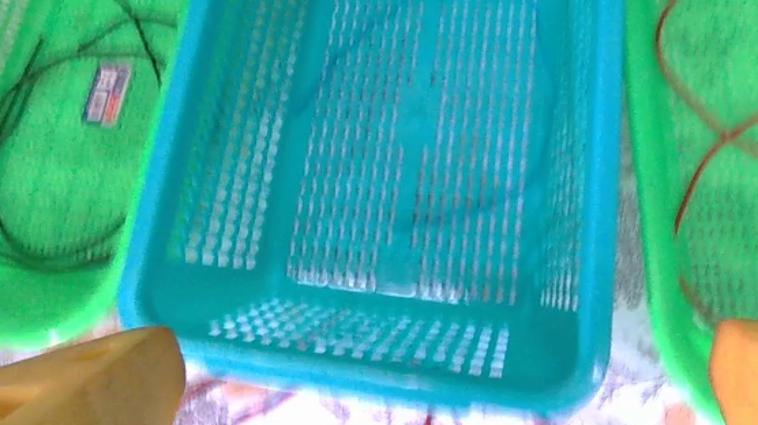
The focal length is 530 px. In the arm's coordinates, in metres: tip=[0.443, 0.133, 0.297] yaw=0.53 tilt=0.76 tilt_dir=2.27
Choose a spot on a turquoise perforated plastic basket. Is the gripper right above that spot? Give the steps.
Turquoise perforated plastic basket: at (382, 372)
Spot straight below the gripper: (507, 326)
Offset right in the image ≈ -0.059 m
Offset up in the image ≈ -0.019 m
Image right, in the arm's axes = (cos(yaw), sin(yaw)) = (cos(0.53), sin(0.53)) = (0.863, 0.506)
Image up, in the arm's axes = (-sin(yaw), cos(yaw)) = (-0.506, 0.863)
Move = offset right × image right + offset up × image up = -0.059 × (0.863, 0.506) + (-0.019) × (-0.506, 0.863) = (-0.041, -0.046) m
Goal = tip + move = (0.443, 0.133) + (-0.041, -0.046) = (0.402, 0.087) m
Length of the move = √((-0.041)² + (-0.046)²) = 0.062 m
Lined up (within 0.02 m)? 0.062 ≥ 0.02, so no
